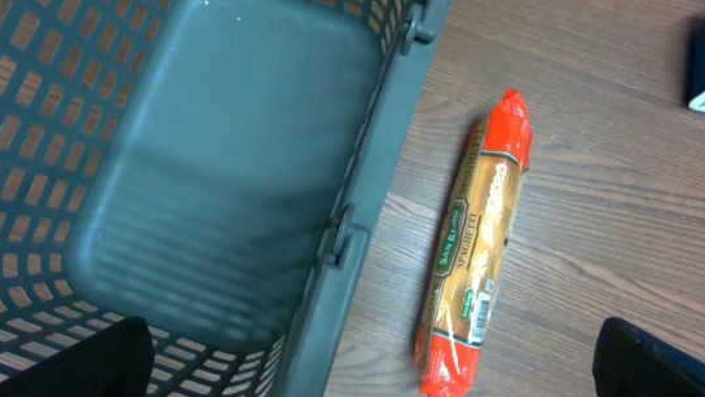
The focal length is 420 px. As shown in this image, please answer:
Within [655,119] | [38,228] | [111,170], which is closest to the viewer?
[38,228]

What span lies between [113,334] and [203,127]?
15.03 inches

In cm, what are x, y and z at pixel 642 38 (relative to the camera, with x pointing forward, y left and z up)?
(47.7, -34.2, 18.9)

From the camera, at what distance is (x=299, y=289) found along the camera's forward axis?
416mm

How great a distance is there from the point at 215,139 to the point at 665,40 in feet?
1.730

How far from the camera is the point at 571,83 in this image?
0.469 m

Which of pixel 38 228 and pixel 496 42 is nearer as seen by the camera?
pixel 38 228

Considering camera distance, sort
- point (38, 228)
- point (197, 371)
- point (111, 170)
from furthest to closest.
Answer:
point (111, 170) > point (38, 228) > point (197, 371)

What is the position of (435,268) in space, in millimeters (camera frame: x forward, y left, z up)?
(417, -83, -69)

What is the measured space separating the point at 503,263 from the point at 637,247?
15.1 centimetres

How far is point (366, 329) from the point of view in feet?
1.423

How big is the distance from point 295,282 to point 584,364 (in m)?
0.312

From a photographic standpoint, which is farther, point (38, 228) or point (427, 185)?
point (427, 185)

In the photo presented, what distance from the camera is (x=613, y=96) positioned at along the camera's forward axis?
468 millimetres

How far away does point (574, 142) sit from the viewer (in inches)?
18.12

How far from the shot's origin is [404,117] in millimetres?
179

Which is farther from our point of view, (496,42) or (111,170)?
(496,42)

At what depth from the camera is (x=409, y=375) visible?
428 mm

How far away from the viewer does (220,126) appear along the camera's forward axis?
435 mm

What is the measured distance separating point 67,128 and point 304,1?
0.833 feet

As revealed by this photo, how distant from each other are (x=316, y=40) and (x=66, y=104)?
237 mm

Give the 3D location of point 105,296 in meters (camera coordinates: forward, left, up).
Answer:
(0.414, 0.240, -0.095)

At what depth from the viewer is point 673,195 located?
454 mm
